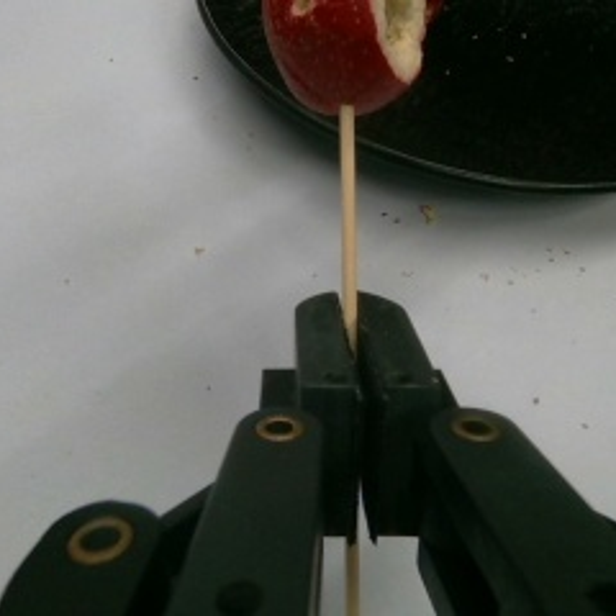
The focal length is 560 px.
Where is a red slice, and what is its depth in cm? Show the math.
Location: (345, 44)
Edges: (275, 57), (422, 57)
Size in pixels = 422 - 275 = 147 px
True size ≈ 2.4 cm
Distance from the camera = focal length · true size / size in pixels = 560 · 2.4 / 147 = 9.1 cm
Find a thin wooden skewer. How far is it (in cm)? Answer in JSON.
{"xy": [350, 591], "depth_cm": 8.9}
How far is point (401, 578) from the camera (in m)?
0.118
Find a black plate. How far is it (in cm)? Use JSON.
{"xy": [576, 96], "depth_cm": 19.4}
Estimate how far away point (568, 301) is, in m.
0.161
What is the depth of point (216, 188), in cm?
17.4
